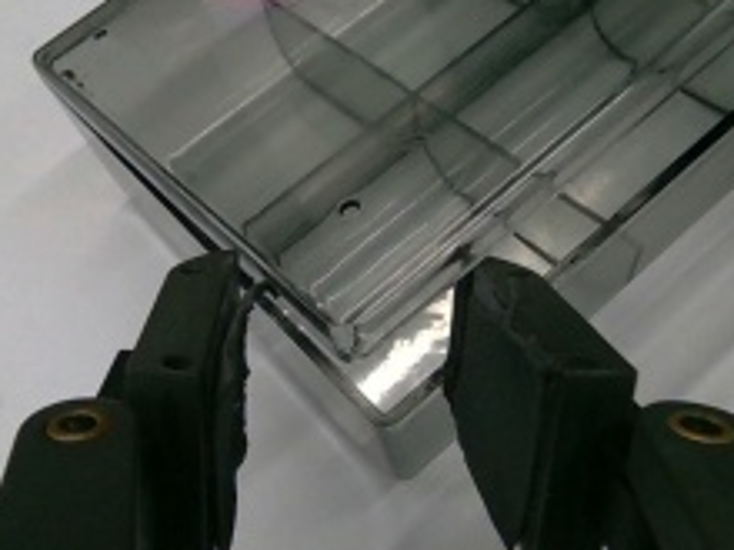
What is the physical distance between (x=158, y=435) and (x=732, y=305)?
131 millimetres

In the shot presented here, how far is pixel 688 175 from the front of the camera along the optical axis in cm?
12.9

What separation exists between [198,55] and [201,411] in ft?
0.478

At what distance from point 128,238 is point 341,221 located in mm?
60

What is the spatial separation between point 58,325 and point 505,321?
13.6cm

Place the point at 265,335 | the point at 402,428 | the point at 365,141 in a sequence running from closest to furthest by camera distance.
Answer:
the point at 402,428 < the point at 265,335 < the point at 365,141

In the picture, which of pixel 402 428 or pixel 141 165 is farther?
pixel 141 165

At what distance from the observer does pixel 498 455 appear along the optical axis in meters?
0.087

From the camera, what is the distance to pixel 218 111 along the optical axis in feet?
0.690

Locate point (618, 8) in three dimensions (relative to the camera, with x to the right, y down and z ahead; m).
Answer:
(0.063, -0.067, 0.192)

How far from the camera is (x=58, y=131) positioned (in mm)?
220

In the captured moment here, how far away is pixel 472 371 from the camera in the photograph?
94mm

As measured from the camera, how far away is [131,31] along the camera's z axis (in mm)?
176

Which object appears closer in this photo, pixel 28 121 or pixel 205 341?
pixel 205 341

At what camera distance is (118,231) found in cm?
19.5

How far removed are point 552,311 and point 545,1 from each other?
0.127 m

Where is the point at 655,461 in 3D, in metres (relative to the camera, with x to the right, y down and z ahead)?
(0.027, 0.017, 0.069)

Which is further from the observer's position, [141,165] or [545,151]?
[545,151]

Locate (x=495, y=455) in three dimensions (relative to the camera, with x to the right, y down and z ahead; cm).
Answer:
(1.5, 2.2, 8.8)

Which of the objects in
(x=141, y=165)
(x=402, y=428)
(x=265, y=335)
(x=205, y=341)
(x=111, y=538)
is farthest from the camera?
(x=265, y=335)

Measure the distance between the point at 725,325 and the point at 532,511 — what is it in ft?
0.314

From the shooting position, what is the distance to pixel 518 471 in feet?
0.270

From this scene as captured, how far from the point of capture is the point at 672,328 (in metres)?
0.159
